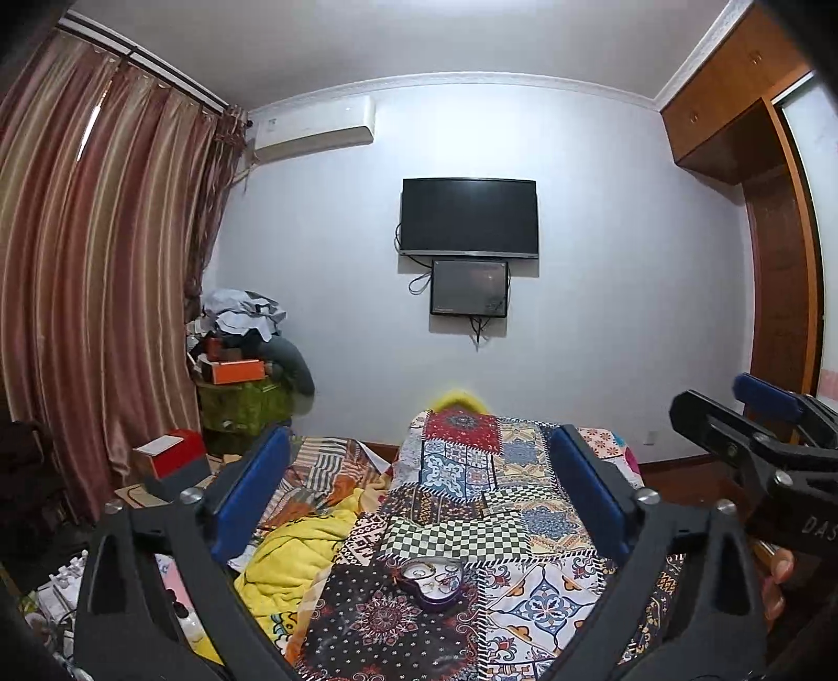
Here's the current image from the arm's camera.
Grasp planning: width of the smaller screen?
A. 40.6 centimetres
B. 21.7 centimetres
A.
Say which is more distant from the camera: the patchwork quilt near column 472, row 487 or the smaller screen.
A. the patchwork quilt
B. the smaller screen
B.
